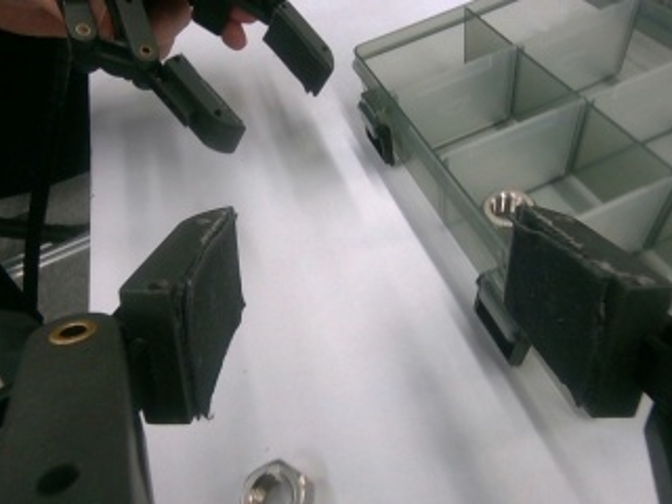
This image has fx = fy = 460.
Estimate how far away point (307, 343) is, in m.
0.19
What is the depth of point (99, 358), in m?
0.06
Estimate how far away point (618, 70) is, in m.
0.24
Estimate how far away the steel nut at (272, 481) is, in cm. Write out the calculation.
Physical size ~ 2.0 cm
Endpoints: (246, 481), (309, 481)
Size in pixels = 309 - 246 = 63 px
Depth = focal length * physical size / size in pixels = 460 * 2.0 / 63 = 14.6 cm
